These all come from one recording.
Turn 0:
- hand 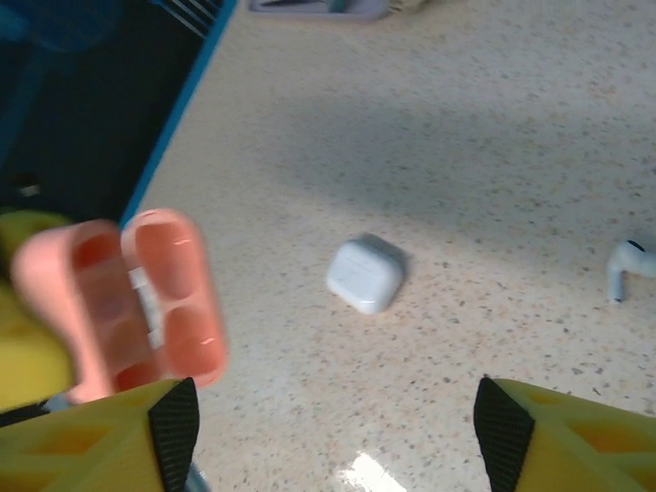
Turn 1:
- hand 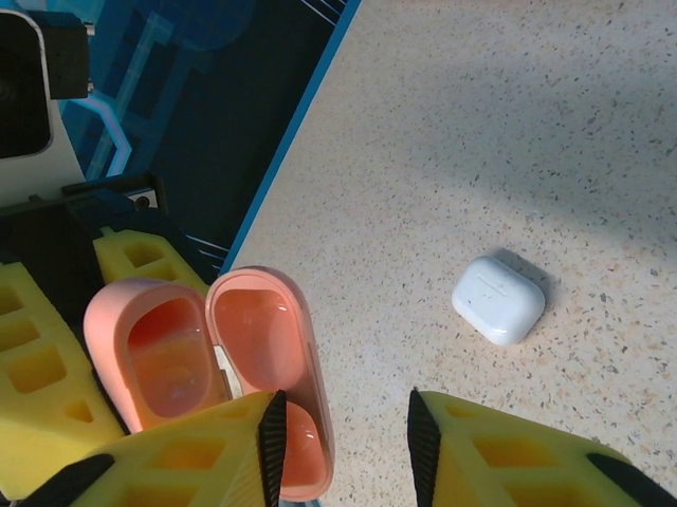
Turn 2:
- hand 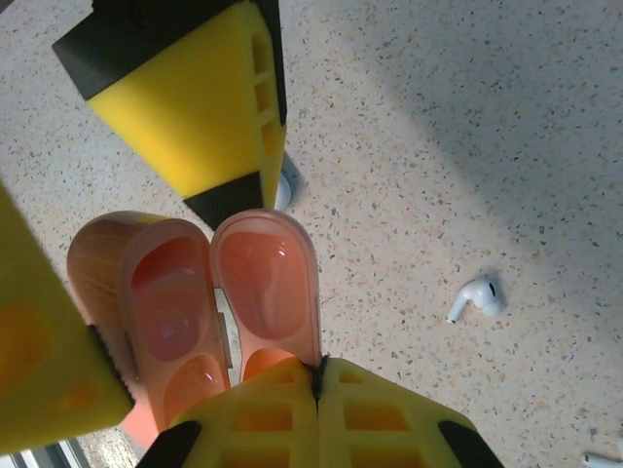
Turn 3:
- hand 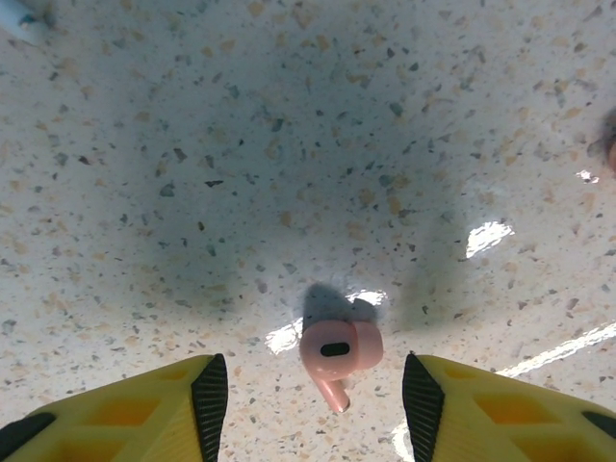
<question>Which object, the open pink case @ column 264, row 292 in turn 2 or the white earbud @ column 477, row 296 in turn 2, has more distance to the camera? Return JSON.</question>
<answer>{"value": "white earbud"}</answer>
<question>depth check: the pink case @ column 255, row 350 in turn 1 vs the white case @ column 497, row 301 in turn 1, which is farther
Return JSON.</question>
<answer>{"value": "white case"}</answer>
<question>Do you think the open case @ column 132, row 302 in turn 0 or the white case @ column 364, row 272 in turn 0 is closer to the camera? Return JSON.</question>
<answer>{"value": "open case"}</answer>
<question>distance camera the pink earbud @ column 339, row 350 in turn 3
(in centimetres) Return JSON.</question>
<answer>{"value_cm": 9.3}</answer>
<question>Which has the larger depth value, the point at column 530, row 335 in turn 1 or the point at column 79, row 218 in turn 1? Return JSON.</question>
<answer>{"value": "point at column 530, row 335 in turn 1"}</answer>
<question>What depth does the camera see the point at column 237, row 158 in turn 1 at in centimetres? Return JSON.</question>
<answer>{"value_cm": 70.6}</answer>
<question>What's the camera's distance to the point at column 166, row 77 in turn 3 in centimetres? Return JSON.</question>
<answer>{"value_cm": 8.2}</answer>
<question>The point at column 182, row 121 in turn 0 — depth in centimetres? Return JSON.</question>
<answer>{"value_cm": 62.5}</answer>
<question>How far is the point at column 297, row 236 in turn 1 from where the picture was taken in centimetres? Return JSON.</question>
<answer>{"value_cm": 53.5}</answer>
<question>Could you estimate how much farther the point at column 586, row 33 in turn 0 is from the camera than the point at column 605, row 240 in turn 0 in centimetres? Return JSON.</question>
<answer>{"value_cm": 4.2}</answer>
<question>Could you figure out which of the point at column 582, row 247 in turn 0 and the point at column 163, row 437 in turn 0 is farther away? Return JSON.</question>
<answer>{"value": "point at column 582, row 247 in turn 0"}</answer>
